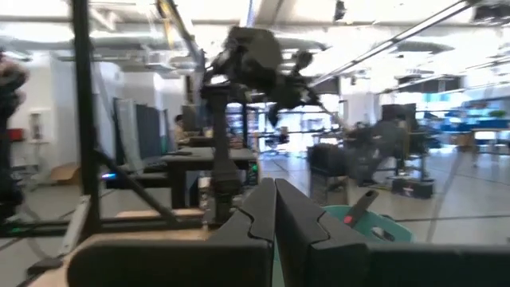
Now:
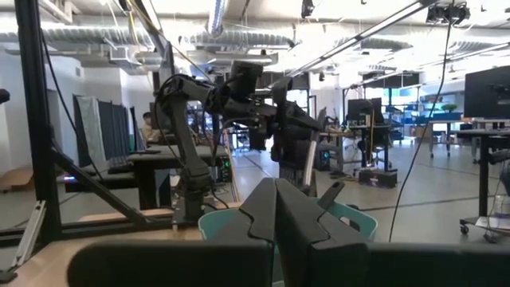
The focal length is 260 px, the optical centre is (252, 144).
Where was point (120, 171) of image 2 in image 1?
[154, 171]
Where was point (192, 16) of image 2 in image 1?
[225, 22]
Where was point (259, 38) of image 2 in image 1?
[289, 43]
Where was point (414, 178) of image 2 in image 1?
[454, 190]
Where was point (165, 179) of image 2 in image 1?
[195, 180]
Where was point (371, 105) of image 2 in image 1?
[405, 111]
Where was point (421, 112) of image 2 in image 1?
[463, 118]
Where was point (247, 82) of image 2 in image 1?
moved
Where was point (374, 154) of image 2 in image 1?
[409, 162]
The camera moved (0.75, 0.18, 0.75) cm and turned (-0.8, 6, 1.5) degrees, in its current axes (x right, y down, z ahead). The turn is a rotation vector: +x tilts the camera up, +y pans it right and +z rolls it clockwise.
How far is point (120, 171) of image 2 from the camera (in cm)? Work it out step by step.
Match in image 1: (154, 171)
Lens distortion: small
Without the rotation = (154, 171) rotated by (0.8, -6, -1.5) degrees = (122, 172)
Parallax in x = 122 - 120 = 2 px, too small to triangulate
Depth ≈ 119.6 cm
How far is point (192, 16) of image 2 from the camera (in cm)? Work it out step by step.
Match in image 1: (225, 22)
Lens distortion: small
Without the rotation = (225, 22) rotated by (0.8, -6, -1.5) degrees = (193, 17)
Parallax in x = 193 - 192 = 1 px, too small to triangulate
Depth ≈ 394.5 cm
